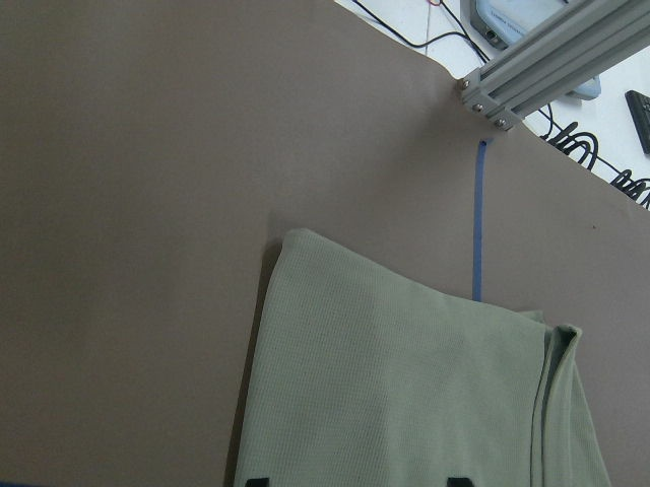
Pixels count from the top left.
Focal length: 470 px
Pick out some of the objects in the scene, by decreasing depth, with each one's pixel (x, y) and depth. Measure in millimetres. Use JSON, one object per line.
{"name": "black keyboard", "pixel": [638, 103], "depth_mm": 953}
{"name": "black cable", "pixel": [624, 182], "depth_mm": 708}
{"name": "blue tape strip", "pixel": [480, 156], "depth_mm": 455}
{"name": "green cloth", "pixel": [364, 372], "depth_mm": 313}

